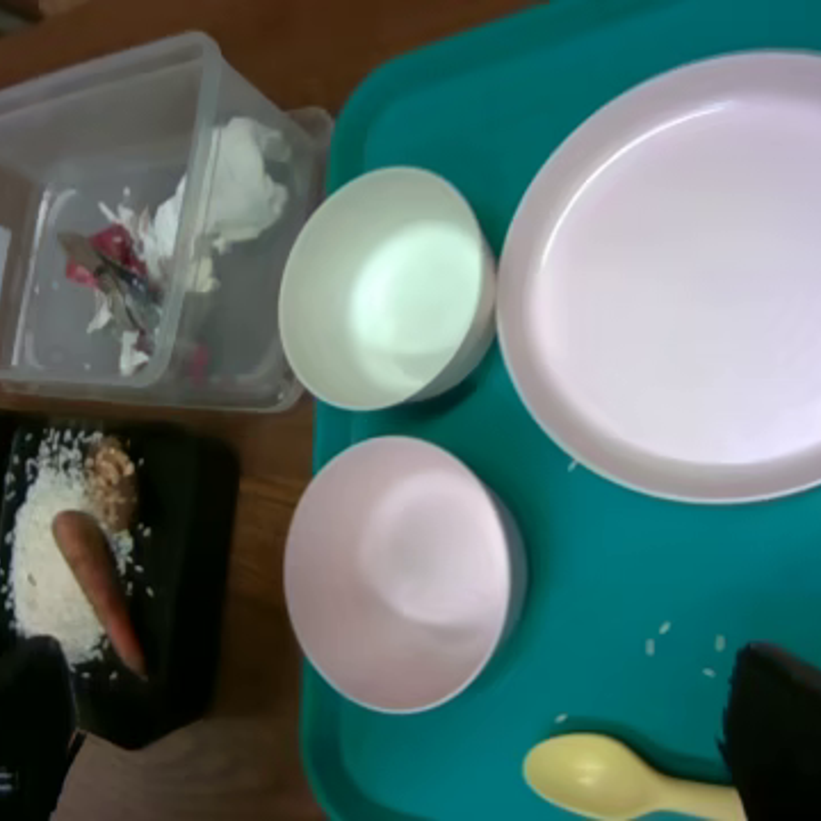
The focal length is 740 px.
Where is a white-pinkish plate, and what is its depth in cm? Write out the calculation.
Position in the image: (751, 261)
Endpoints: (748, 53), (748, 500)
Apparent size = 500 - 53 = 447 px
True size ≈ 18.5 cm
Depth = focal length · true size / apparent size = 740 · 18.5 / 447 = 30.6 cm
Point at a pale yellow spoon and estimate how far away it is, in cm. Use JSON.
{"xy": [589, 774], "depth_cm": 30.4}
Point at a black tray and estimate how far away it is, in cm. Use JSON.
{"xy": [137, 708], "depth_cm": 45.6}
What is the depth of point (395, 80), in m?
0.421
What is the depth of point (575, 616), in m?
0.329
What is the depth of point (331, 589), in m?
0.367
